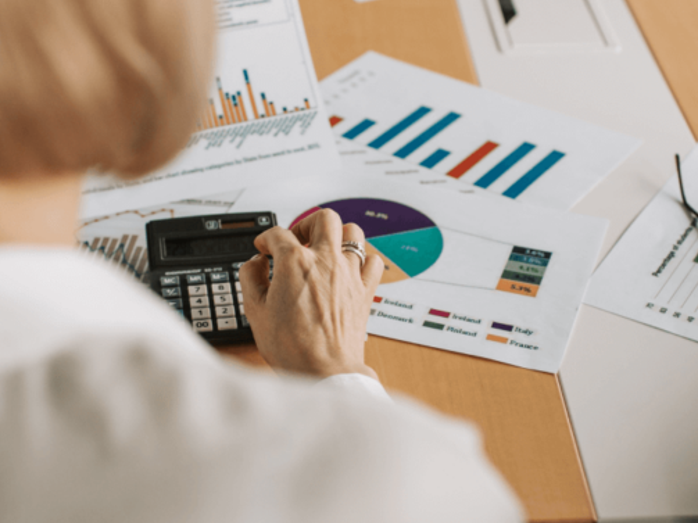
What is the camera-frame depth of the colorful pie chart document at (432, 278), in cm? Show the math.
Edges: (231, 208), (587, 285)
Physical size across the view ≈ 33.2 cm
Apparent size = sqrt((587 - 231)^2 + (285 - 208)^2) = 364 px
Focal length ≈ 1000 px
Depth = focal length * physical size / apparent size = 1000 * 33.2 / 364 = 91.2 cm
